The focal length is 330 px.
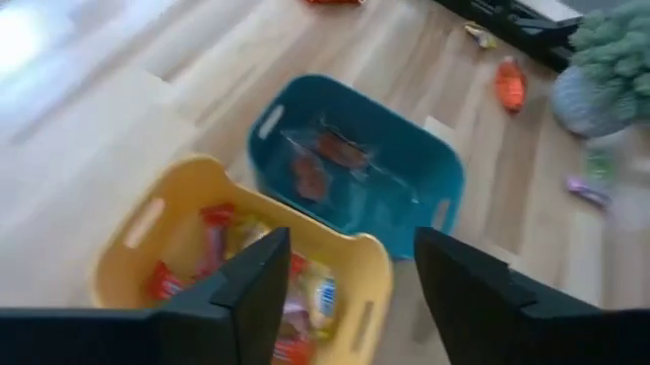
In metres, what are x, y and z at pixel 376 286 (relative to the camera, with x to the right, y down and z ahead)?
(0.031, 0.064, 0.210)

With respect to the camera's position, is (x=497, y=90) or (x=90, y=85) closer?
(x=90, y=85)

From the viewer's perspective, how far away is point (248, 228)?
0.780ft

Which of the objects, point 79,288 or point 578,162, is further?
point 578,162

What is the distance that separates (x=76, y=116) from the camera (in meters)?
0.262

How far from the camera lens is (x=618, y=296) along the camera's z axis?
12.44 inches

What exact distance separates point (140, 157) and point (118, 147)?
0.019m

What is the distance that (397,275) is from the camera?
0.270 metres

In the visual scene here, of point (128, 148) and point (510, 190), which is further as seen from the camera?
point (510, 190)

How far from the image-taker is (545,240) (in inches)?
12.76

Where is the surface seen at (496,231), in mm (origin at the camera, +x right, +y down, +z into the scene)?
(162, 44, 314)

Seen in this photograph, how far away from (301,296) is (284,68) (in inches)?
8.97

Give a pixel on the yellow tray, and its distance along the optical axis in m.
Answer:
[133,243], 0.193 m

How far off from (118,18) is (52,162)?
6.31 inches

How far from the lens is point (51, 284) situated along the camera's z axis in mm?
211

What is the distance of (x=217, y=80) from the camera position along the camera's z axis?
0.311 meters

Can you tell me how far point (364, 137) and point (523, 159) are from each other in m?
0.206

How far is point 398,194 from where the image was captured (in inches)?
11.67
